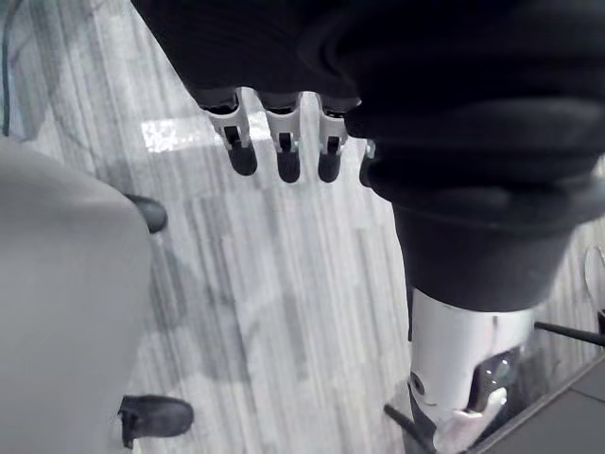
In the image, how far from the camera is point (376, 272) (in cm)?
83.3

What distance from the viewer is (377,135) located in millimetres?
69

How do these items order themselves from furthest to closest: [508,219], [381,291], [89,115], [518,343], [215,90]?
1. [381,291]
2. [89,115]
3. [215,90]
4. [518,343]
5. [508,219]

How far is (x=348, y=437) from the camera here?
78.3cm

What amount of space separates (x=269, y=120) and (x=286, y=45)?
0.274 ft

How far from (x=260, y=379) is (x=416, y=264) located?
0.705 metres

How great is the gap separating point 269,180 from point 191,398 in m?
0.520

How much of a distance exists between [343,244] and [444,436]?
2.247 ft

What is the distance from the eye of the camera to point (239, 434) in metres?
0.660

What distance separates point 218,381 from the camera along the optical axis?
64.3 cm

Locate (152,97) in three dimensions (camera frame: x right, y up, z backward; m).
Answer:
(-0.331, 0.288, -0.592)

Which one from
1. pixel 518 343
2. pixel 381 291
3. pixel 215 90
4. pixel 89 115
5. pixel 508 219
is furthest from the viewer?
pixel 381 291

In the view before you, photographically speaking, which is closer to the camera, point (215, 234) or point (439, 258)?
point (439, 258)

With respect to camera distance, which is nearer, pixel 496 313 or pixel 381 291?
pixel 496 313

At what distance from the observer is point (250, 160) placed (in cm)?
19.1

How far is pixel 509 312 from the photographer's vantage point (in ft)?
0.235

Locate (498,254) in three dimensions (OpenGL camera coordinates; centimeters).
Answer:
(4.2, -0.4, -6.4)

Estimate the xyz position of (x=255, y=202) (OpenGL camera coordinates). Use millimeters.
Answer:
(-135, 81, -685)

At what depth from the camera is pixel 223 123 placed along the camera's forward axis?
0.462 feet

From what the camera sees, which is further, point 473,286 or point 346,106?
point 346,106

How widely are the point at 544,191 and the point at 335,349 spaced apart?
781 millimetres

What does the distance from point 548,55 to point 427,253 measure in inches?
1.78

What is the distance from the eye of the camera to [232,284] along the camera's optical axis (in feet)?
2.165
